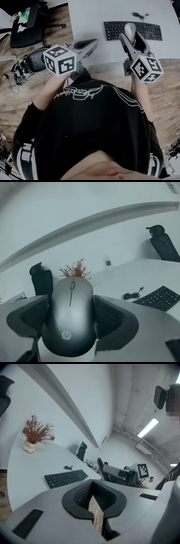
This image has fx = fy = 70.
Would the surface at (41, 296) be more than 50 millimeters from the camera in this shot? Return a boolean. True
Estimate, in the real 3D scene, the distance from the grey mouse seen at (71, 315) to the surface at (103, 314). Approximately 36 millimeters.
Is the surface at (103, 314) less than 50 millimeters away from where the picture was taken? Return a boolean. False
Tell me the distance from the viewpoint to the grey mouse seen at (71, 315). Approximately 79 millimeters.
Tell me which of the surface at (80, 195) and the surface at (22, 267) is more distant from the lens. The surface at (22, 267).
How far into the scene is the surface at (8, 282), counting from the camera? Approximately 1084 millimeters.
